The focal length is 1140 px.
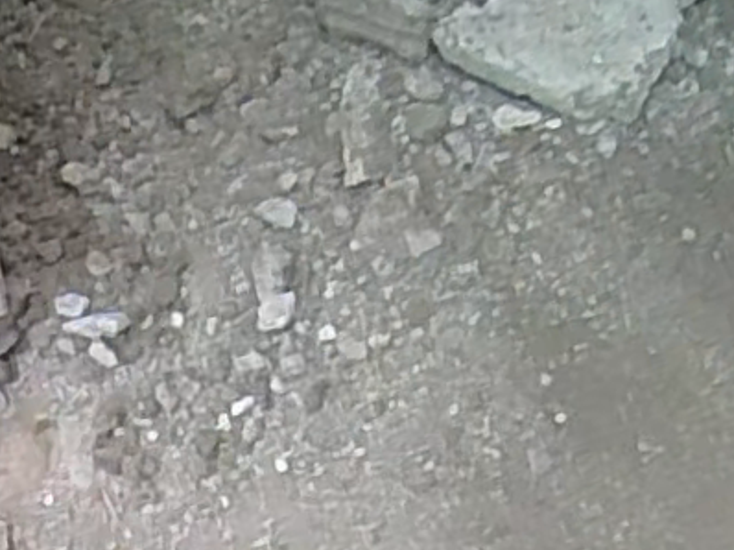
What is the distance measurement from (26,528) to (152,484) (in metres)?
0.063

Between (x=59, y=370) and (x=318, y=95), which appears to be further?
(x=318, y=95)

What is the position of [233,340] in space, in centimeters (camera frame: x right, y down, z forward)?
(-6.8, 3.3, 57.4)

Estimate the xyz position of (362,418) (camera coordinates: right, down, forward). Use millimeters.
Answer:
(-3, 70, 557)

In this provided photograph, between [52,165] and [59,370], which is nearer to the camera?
[59,370]

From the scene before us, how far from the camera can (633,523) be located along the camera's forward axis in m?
0.539

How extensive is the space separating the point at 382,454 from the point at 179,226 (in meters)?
0.166

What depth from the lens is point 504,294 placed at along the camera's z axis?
59.1cm

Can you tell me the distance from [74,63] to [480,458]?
1.079 feet

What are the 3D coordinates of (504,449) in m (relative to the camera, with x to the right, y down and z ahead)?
(0.064, 0.083, 0.553)

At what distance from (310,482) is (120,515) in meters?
0.092

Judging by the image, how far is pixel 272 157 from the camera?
2.057ft

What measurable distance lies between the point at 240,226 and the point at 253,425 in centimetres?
11.4

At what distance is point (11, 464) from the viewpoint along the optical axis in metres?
0.541

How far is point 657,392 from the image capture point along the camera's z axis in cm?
57.6

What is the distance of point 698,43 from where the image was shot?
68.2cm

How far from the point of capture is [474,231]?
0.603 m

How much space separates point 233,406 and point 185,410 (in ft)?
0.079

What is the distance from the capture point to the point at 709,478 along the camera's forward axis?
55.2 cm

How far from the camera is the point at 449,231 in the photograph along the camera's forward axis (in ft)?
1.966
